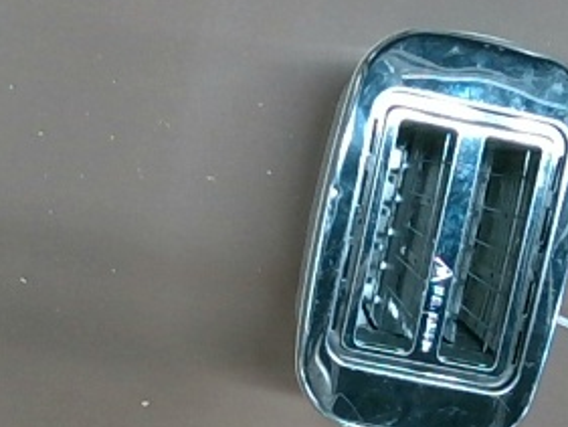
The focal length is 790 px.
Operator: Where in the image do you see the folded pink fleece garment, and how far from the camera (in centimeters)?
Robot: not in frame
Operator: Locate the toaster and estimate the distance from the camera (centimeters).
Robot: (449, 241), 46cm
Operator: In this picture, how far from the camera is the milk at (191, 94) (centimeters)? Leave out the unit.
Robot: can't see any milk
